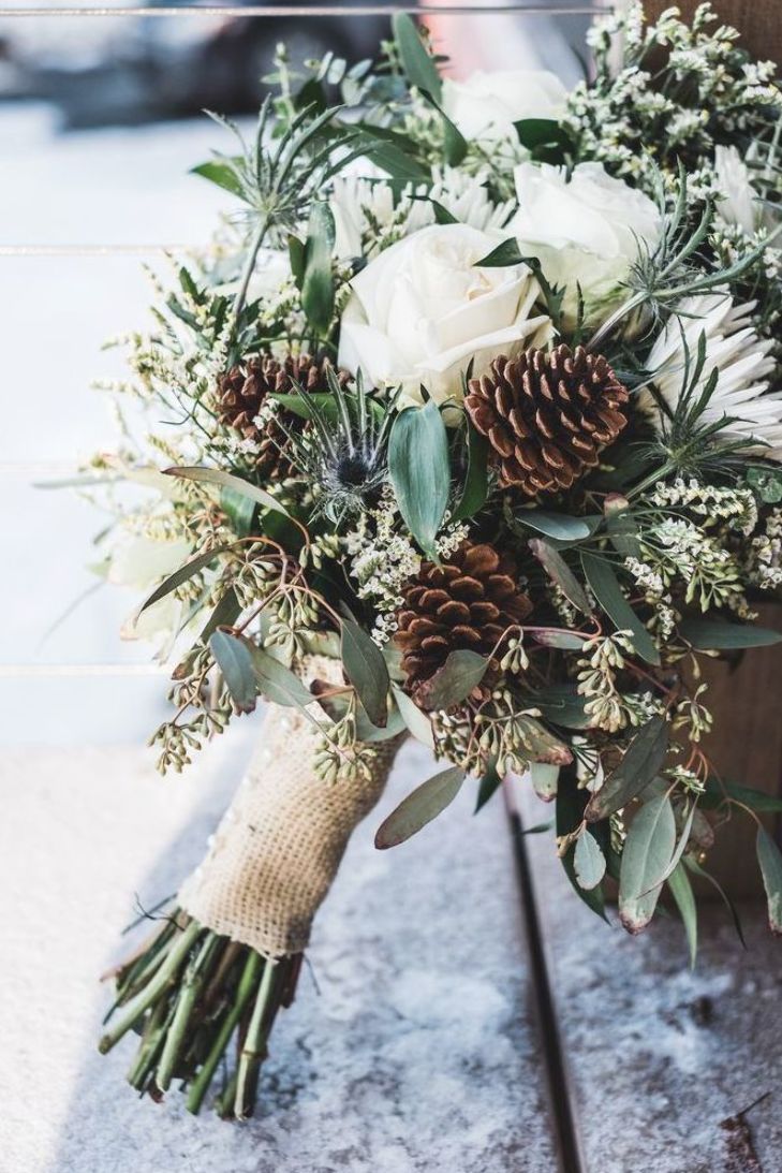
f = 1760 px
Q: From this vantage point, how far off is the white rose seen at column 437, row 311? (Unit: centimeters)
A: 57.9 centimeters
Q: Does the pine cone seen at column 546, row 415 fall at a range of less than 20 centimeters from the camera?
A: No
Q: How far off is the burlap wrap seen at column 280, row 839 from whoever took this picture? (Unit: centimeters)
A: 66.7 centimeters
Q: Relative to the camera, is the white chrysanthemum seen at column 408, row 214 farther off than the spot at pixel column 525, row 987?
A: No
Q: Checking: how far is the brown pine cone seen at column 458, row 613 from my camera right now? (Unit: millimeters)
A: 575 millimeters
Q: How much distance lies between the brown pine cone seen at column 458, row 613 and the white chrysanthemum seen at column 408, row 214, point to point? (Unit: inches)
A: 6.0 inches
